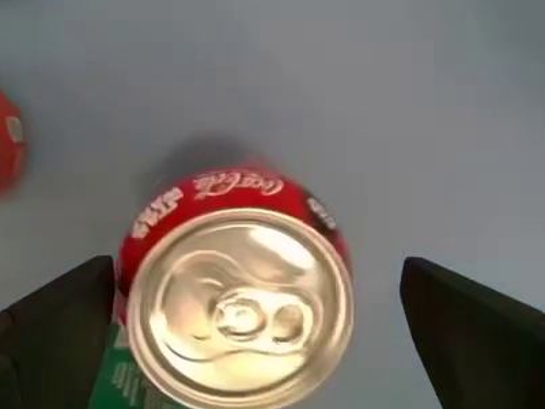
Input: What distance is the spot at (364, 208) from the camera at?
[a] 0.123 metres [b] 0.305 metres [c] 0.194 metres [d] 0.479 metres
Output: [c]
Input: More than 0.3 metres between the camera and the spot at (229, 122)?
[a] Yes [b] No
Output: [b]
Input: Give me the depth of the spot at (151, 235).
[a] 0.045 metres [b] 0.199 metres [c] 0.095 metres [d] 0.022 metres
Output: [c]
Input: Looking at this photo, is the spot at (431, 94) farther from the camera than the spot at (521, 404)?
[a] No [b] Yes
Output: [b]
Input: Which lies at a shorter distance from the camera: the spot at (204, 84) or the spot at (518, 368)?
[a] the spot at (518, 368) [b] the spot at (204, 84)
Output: [a]
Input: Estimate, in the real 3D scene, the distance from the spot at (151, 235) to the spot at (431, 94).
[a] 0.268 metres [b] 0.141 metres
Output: [b]
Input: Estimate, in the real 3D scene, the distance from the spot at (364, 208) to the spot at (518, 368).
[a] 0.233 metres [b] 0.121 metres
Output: [b]
